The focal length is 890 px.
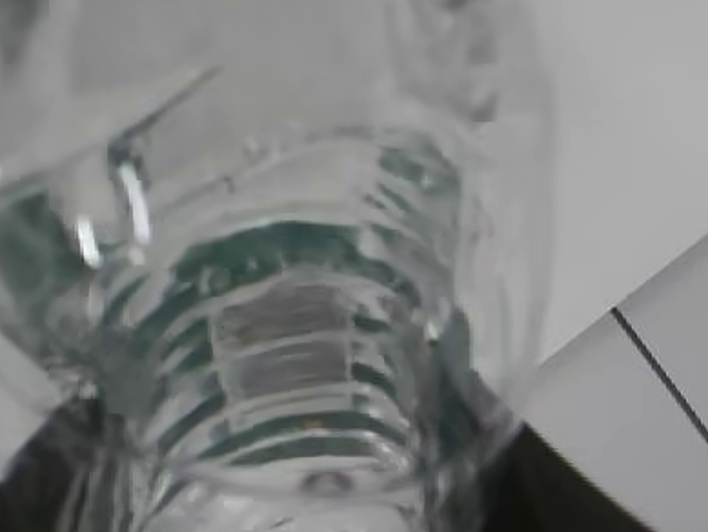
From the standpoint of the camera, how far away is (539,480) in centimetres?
9.1

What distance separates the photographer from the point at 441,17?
287 millimetres

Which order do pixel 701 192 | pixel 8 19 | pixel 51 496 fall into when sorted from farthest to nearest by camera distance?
pixel 701 192 → pixel 8 19 → pixel 51 496

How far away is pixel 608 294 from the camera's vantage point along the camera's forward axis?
45.7cm

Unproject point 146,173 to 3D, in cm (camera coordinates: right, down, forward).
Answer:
(-6.1, -2.7, 26.0)

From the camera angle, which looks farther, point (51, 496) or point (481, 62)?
point (481, 62)

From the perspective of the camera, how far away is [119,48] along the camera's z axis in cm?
24.7

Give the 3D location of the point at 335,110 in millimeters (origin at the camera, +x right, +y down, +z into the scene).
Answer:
(-6, -50, 284)

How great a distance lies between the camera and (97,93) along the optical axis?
0.827ft

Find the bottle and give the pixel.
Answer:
(230,288)

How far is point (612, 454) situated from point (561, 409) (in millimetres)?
35

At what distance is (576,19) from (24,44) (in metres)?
0.18

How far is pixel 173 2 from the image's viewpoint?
0.805 ft

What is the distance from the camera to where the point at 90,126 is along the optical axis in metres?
0.26

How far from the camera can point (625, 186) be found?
0.40 metres

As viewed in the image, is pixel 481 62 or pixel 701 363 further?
pixel 701 363

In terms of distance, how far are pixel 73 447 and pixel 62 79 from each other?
177 mm

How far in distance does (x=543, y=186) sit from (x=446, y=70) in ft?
0.30
